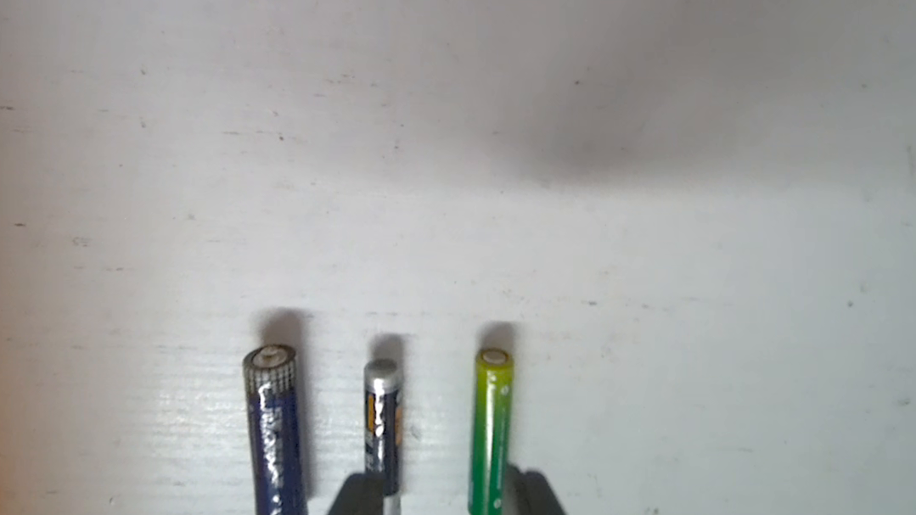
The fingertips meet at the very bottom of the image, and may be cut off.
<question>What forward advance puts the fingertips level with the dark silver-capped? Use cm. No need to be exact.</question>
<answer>About 4 cm.</answer>
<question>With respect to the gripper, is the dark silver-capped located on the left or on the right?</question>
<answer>Left.</answer>
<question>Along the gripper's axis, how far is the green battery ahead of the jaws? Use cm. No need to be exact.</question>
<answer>About 4 cm.</answer>
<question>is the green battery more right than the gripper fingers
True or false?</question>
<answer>True.</answer>
